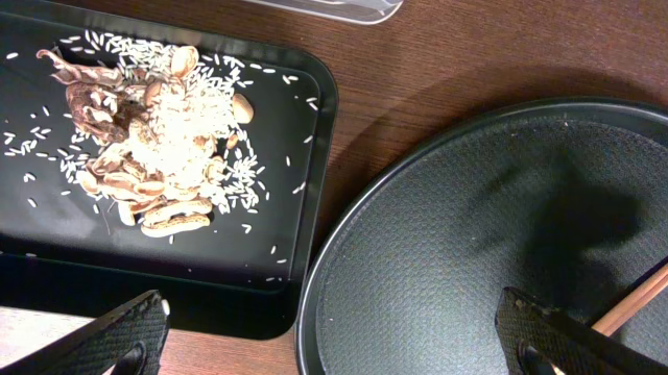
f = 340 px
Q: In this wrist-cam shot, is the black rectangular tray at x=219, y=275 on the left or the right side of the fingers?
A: Left
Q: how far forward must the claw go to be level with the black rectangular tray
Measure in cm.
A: ~13 centimetres
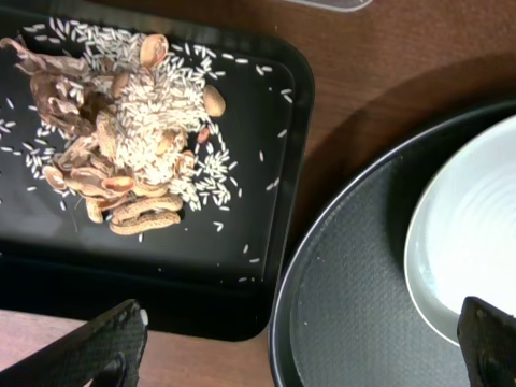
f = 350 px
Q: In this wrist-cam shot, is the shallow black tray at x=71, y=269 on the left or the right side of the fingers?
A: Left
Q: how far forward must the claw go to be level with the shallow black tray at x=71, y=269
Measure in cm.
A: ~13 centimetres
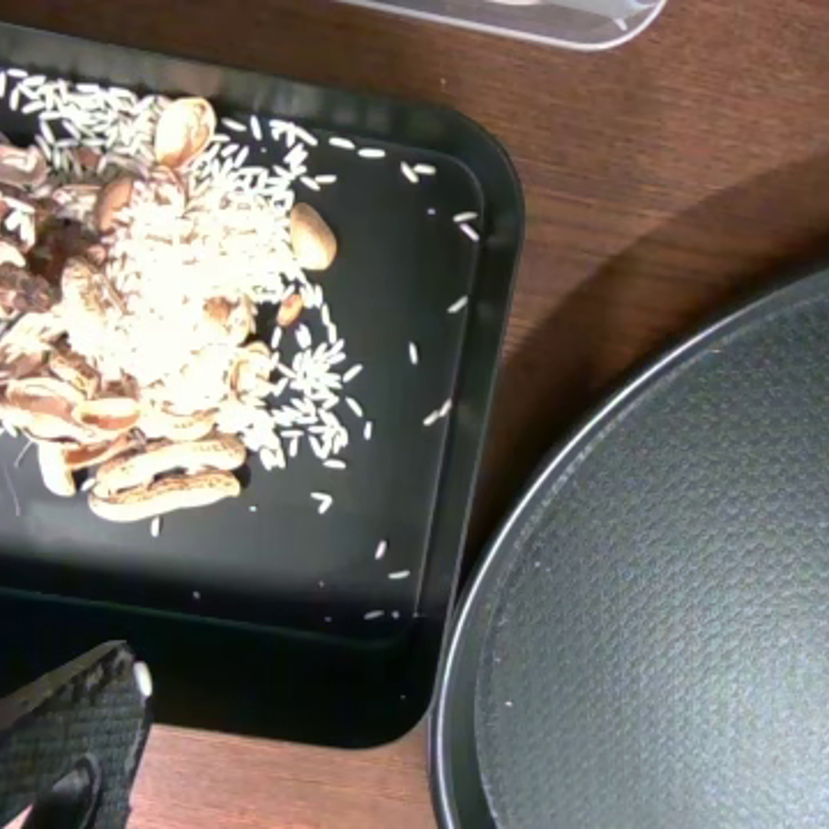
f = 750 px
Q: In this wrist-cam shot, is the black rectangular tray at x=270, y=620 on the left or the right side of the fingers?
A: Left
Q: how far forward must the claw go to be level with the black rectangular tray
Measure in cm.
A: ~13 centimetres
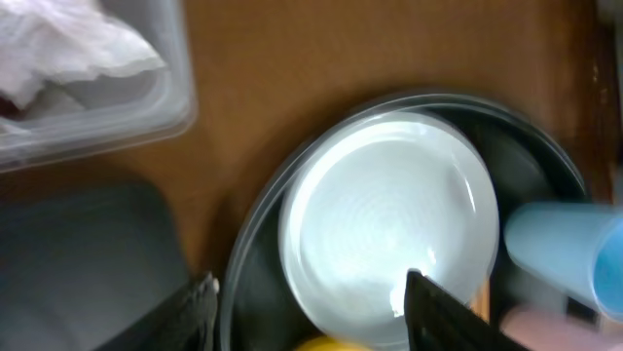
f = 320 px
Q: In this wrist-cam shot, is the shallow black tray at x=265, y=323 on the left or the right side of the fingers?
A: Left
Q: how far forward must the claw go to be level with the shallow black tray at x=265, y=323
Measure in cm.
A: ~10 centimetres
